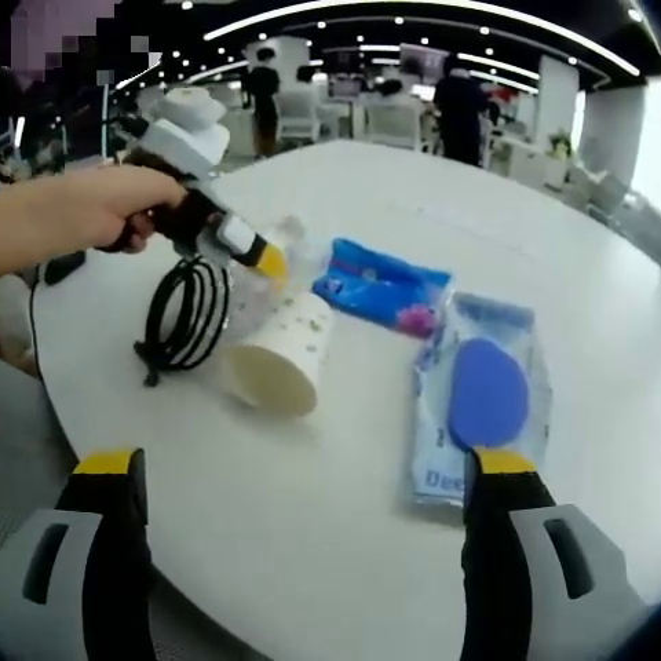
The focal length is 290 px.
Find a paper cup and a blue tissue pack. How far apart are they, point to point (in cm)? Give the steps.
Paper cup: pixel (273, 368), depth ≈ 17.8 cm
Blue tissue pack: pixel (511, 419), depth ≈ 17.5 cm
Offset in the image plane ≈ 18.6 cm
Depth offset = 17.8 - 17.5 = 0.3 cm
Straight-line distance = sqrt(offset in the image plane^2 + depth offset^2) = sqrt(18.6^2 + 0.3^2) = 18.6 cm
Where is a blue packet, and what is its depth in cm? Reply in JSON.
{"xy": [371, 285], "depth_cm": 29.0}
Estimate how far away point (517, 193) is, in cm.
60.5
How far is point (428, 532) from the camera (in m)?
0.140
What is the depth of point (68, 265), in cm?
39.2
